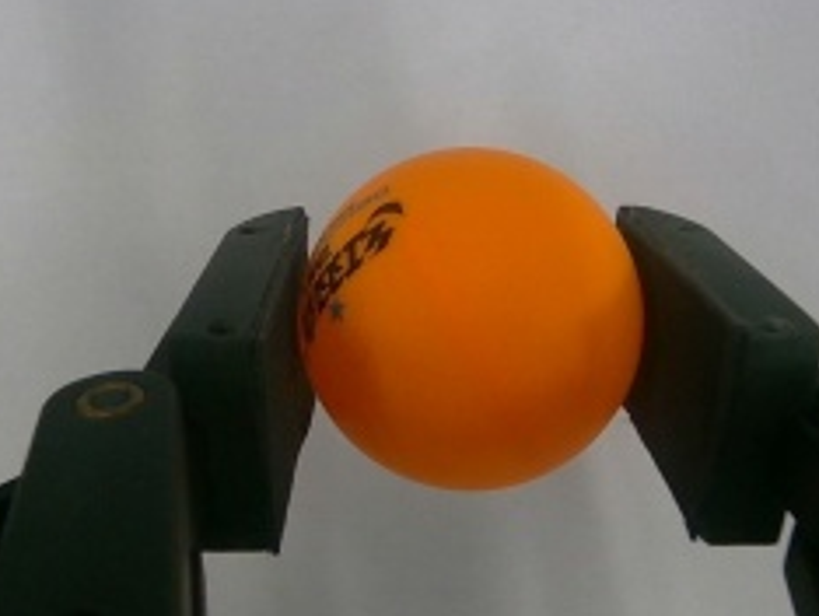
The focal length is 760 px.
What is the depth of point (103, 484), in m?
0.06
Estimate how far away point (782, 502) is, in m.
0.08
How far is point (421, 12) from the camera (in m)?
0.16
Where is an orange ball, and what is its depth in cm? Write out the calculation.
Pixel: (467, 330)
Opposite edges: (319, 395), (622, 243)
Span in the image = sqrt((622 - 319)^2 + (395 - 243)^2) = 339 px
Real span ≈ 3.8 cm
Depth = focal length * real span / span in the image = 760 * 3.8 / 339 = 8.5 cm
